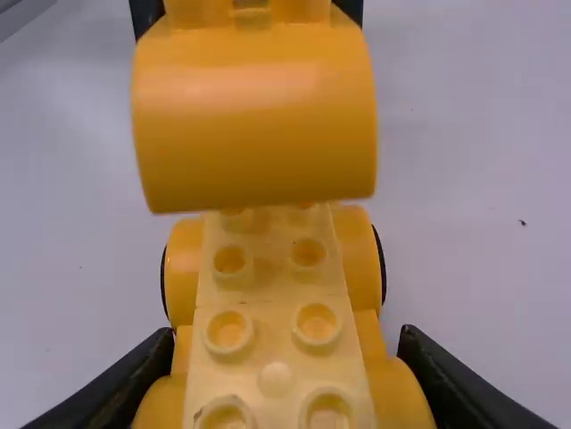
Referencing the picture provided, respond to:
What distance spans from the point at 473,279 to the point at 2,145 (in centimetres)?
23.7

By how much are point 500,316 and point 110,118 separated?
212 millimetres

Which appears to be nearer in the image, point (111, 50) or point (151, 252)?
point (151, 252)

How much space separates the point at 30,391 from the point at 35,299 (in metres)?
0.033

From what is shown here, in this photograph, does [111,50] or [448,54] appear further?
[111,50]

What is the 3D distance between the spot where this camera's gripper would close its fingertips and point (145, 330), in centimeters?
4.9

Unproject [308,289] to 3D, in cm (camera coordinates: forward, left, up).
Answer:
(7.3, -0.5, -1.5)

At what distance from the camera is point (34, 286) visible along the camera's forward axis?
0.125 meters

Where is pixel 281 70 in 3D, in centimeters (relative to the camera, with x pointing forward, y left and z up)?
(4.9, 0.1, 2.1)

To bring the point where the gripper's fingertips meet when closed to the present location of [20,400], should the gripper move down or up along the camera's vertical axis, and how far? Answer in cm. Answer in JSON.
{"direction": "down", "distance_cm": 1.7}

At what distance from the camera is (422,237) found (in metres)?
0.131

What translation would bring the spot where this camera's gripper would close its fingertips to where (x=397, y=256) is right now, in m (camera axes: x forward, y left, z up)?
(0.031, -0.039, 0.021)

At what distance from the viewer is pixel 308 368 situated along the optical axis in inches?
2.48

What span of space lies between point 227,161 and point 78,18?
38.0cm

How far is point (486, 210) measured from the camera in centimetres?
13.8

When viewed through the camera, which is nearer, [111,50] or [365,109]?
[365,109]

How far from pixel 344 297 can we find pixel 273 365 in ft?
0.065

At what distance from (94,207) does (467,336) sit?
15.2 centimetres

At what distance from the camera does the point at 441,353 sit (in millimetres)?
75

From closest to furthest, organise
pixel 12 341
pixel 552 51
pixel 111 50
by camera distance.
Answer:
pixel 12 341
pixel 552 51
pixel 111 50

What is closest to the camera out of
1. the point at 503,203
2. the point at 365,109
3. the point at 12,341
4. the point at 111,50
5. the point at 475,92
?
the point at 365,109

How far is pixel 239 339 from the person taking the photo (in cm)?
6.8

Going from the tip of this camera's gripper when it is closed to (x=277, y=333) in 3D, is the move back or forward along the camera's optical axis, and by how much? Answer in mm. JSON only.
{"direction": "back", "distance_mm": 28}

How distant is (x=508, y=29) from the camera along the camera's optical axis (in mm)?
256

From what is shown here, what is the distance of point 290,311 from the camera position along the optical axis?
0.231 feet

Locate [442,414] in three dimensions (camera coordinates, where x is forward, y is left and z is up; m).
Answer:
(0.070, -0.031, -0.039)

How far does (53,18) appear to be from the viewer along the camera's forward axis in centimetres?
32.9
